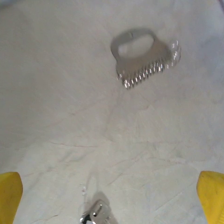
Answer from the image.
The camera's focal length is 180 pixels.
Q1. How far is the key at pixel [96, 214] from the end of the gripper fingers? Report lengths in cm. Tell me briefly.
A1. The distance separating the key at pixel [96, 214] from the fingertips is 14.4cm.

